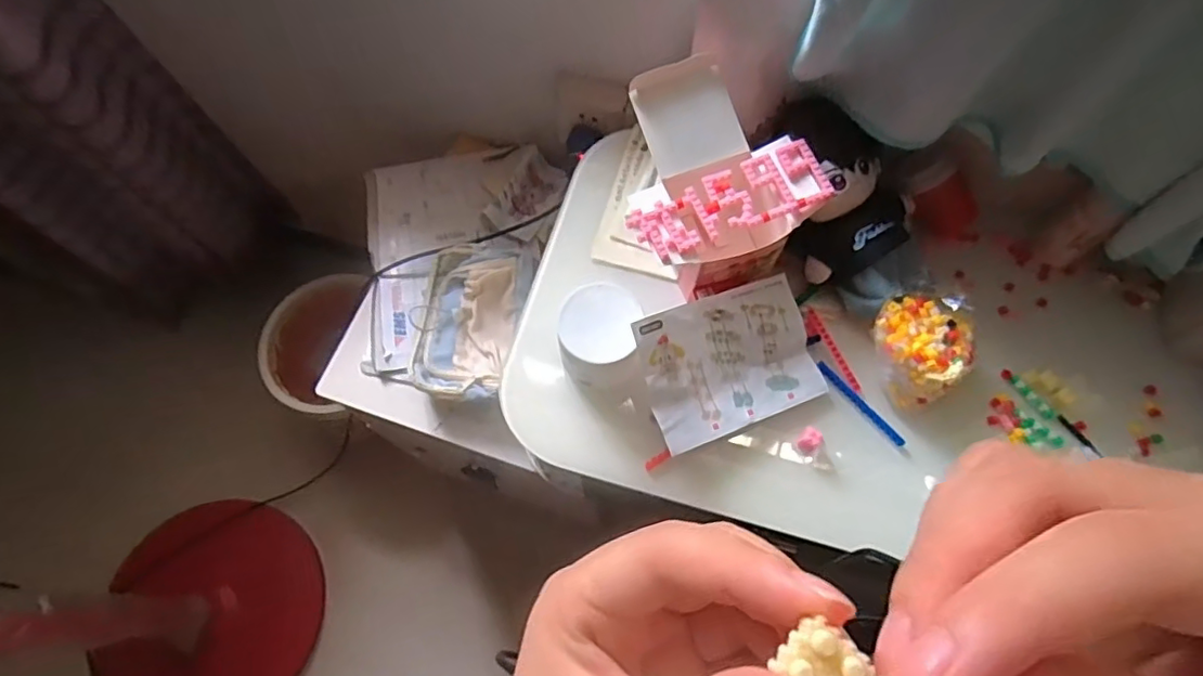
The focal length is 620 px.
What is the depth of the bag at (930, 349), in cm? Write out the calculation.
Opposite edges: (920, 291), (920, 406)
Real size ≈ 10.6 cm
Size in the image = 406 − 291 = 115 px
Distance from the camera = focal length × real size / size in the image = 620 × 10.6 / 115 = 57.1 cm
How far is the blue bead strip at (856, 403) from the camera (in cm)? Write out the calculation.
Opposite edges: (817, 362), (904, 446)
Real size ≈ 11.2 cm
Size in the image = √((904 − 817)² + (446 − 362)²) = 121 px
Distance from the camera = focal length × real size / size in the image = 620 × 11.2 / 121 = 57.4 cm
